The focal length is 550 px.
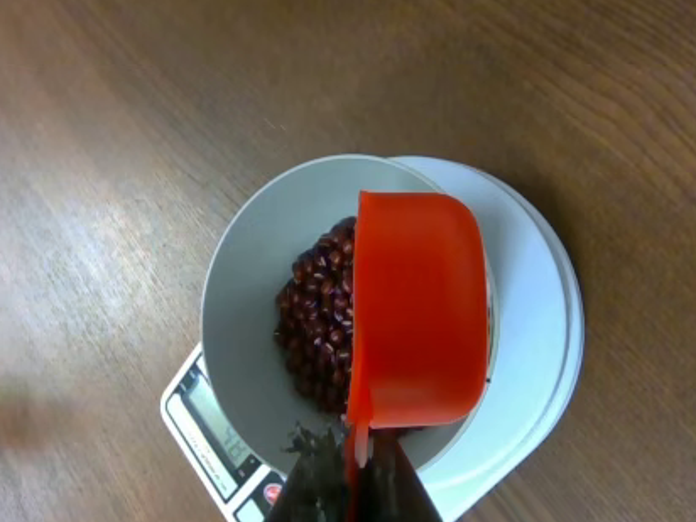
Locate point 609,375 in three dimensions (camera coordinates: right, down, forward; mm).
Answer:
(112, 49, 231)

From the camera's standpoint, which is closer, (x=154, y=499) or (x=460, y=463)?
(x=460, y=463)

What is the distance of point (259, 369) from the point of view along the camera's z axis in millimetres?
239

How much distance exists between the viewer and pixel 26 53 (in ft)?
1.472

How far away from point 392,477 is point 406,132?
0.771 ft

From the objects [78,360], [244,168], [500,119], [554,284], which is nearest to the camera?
[554,284]

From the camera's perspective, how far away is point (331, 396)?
9.26 inches

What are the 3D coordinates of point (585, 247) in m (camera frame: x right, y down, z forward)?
(0.106, -0.006, 0.241)

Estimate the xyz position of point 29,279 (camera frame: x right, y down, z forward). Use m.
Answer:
(-0.238, 0.014, 0.415)

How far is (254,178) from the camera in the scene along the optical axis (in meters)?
0.329

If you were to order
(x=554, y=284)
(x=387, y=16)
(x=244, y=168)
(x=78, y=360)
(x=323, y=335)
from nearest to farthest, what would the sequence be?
(x=554, y=284) < (x=323, y=335) < (x=387, y=16) < (x=244, y=168) < (x=78, y=360)

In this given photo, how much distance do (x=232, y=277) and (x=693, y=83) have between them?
0.213 meters

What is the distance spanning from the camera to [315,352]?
240 mm

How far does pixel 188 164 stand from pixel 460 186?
197 millimetres

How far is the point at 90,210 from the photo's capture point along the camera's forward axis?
0.392m

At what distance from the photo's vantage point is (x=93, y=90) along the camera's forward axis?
0.405 m

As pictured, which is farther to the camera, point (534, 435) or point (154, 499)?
point (154, 499)

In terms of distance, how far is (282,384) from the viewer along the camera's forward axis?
0.802ft

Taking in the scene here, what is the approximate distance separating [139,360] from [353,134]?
0.198 metres

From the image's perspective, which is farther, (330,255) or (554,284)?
(330,255)

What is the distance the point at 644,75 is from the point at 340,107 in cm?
15.2

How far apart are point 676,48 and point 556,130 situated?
59 mm

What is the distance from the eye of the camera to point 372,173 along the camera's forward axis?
0.677ft
